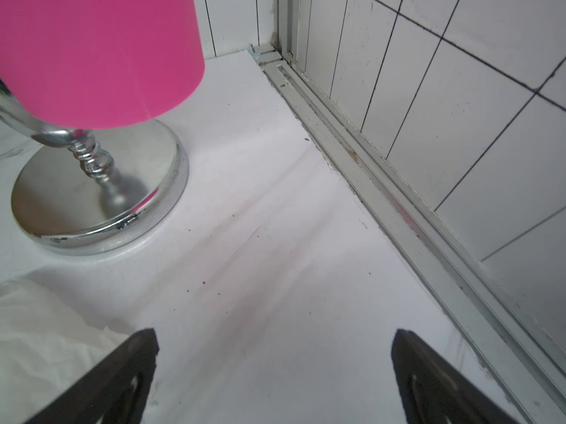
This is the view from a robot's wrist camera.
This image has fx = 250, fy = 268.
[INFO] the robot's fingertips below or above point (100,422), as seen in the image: above
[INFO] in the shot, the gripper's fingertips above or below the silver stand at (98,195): below
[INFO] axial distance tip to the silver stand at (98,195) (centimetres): 12.9
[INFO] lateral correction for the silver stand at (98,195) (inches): 6.1 left
